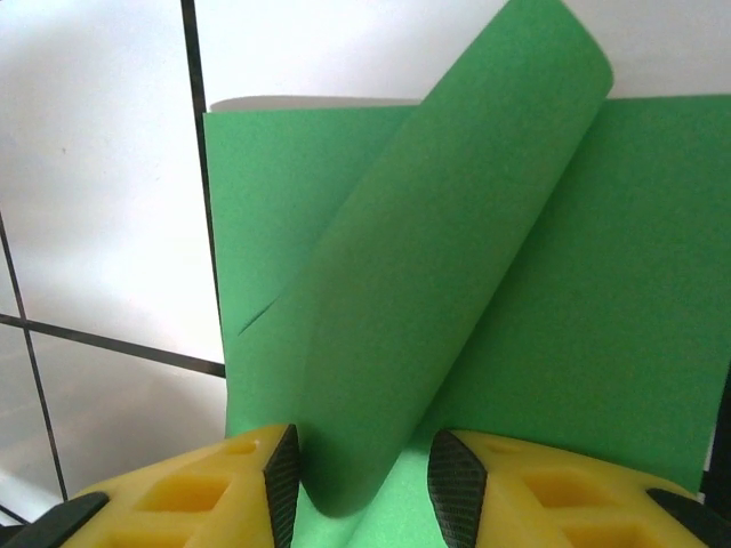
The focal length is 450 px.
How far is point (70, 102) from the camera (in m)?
0.114
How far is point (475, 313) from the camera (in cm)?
7.1
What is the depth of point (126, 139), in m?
0.108
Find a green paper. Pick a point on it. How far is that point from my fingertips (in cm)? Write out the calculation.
Where the fingertips would meet: at (375, 445), depth ≈ 9.3 cm
Green paper: at (369, 328), depth ≈ 7.6 cm
Ahead = object depth - fingertip depth = 7.6 - 9.3 = -1.7 cm
Right of the fingertips ≈ -0.1 cm
Down from the fingertips ≈ -2.6 cm
Distance = √(ahead² + right² + down²) = √((-1.7)² + (-0.1)² + (-2.6)²) = 3.1 cm
